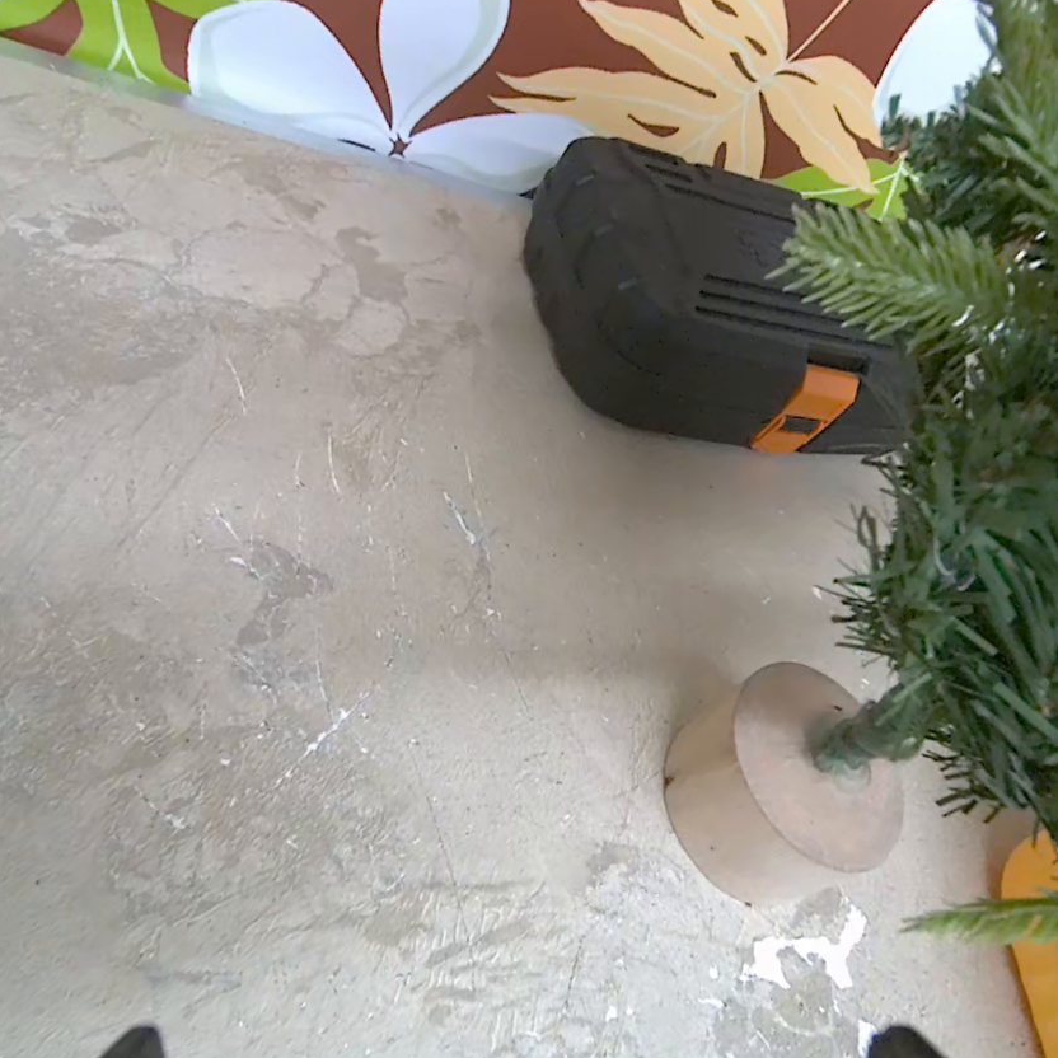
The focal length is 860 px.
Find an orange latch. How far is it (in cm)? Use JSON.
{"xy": [820, 393], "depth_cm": 43.4}
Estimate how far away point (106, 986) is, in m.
0.234
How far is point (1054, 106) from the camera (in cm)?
16.3
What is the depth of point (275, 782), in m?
0.279
